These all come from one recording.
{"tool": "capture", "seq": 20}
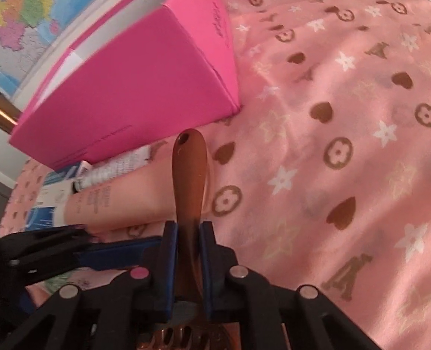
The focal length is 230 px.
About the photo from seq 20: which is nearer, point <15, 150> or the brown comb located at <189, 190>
The brown comb located at <189, 190>.

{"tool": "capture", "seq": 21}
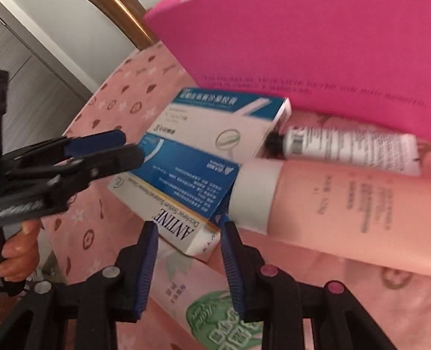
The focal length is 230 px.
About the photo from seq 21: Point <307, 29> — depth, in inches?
About 3.9 inches.

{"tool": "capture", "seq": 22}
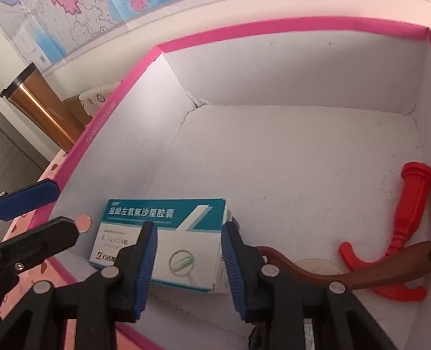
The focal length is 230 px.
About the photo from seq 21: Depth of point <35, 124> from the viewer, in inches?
About 40.9 inches.

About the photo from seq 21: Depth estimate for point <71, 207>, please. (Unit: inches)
About 9.6 inches.

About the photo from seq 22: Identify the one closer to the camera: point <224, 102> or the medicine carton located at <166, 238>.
The medicine carton located at <166, 238>.

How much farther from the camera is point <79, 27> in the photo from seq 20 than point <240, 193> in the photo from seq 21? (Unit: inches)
8.4 inches.

